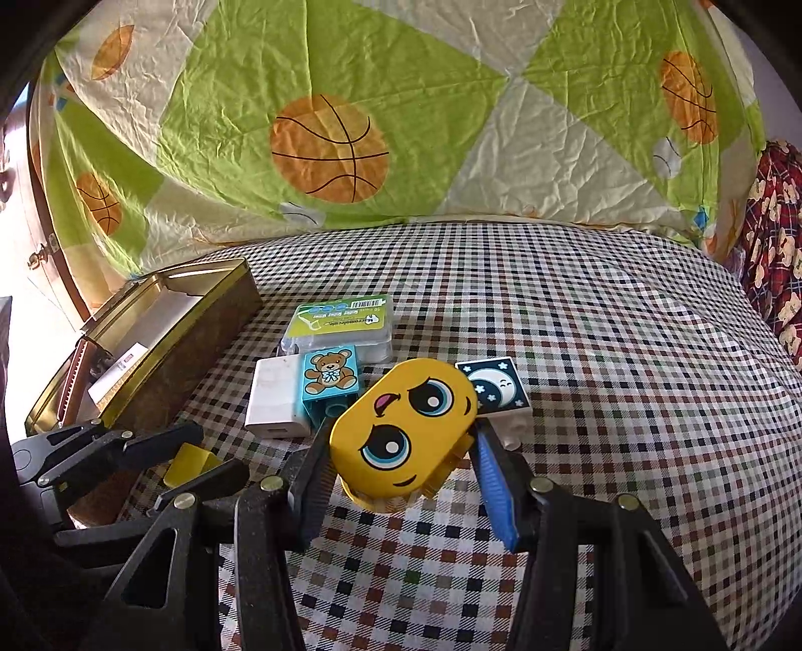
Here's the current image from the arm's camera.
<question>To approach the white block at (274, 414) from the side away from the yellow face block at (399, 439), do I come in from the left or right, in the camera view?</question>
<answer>Left</answer>
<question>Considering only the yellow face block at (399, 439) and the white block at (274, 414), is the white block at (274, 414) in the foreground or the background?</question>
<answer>The background</answer>
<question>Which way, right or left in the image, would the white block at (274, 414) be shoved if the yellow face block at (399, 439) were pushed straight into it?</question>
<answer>Left</answer>
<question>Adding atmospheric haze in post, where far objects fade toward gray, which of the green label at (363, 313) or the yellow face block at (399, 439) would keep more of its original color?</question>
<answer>The yellow face block</answer>
